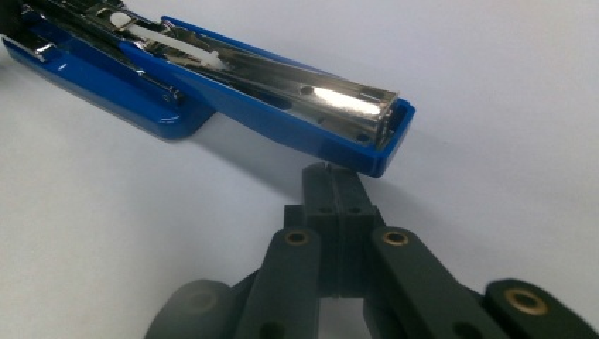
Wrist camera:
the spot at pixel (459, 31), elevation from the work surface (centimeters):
0.0
